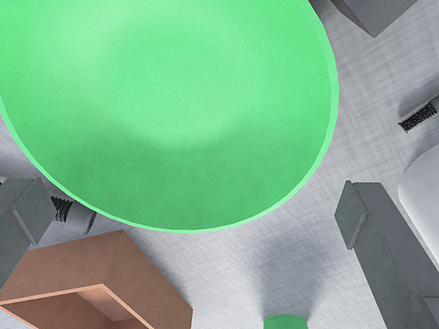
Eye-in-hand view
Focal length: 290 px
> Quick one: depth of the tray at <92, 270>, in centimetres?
21.1 cm
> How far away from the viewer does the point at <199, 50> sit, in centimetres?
14.0 cm
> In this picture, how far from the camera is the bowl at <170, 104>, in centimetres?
15.8 cm
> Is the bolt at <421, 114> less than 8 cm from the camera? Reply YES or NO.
NO
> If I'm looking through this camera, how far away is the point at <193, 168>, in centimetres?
18.2 cm
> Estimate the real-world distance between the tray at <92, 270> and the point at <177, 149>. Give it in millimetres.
114 mm
